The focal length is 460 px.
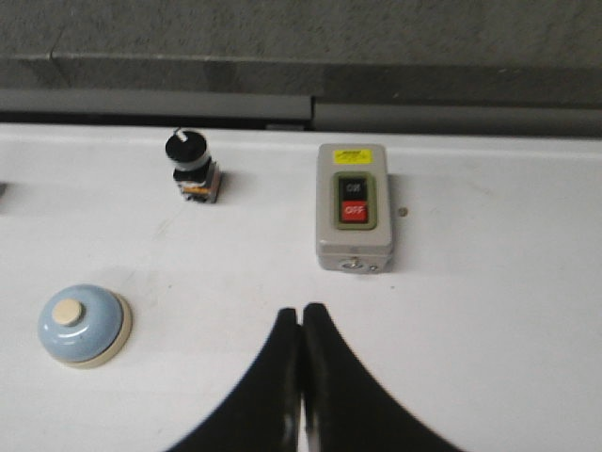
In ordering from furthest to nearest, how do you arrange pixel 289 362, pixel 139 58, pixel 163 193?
1. pixel 163 193
2. pixel 139 58
3. pixel 289 362

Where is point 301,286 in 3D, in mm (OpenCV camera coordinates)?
(3, 59, 383)

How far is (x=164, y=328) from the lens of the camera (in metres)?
0.370

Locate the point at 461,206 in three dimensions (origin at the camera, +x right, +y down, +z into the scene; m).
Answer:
(0.147, -0.008, 0.418)

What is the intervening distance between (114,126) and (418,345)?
36.5 centimetres

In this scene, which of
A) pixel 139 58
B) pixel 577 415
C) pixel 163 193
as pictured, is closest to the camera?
pixel 577 415

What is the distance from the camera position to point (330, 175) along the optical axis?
0.378 meters

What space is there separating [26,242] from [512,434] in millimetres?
418

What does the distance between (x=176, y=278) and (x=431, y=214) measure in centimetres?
23.0

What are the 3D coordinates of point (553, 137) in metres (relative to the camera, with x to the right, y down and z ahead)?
(0.252, -0.077, 0.460)

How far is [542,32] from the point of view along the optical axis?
0.395 m

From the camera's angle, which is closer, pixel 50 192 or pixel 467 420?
pixel 467 420

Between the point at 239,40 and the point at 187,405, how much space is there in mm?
296

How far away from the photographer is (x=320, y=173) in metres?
0.381

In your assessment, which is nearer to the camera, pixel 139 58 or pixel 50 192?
pixel 139 58

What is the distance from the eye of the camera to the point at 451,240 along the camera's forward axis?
0.401m

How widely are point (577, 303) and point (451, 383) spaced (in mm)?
124

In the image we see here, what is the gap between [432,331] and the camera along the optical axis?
1.179ft

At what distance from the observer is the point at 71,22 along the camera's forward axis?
42.2 cm

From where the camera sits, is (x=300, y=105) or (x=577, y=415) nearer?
(x=577, y=415)

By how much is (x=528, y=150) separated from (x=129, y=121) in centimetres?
40.3

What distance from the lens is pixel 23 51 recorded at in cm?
40.2

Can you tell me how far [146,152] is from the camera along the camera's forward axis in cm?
46.5
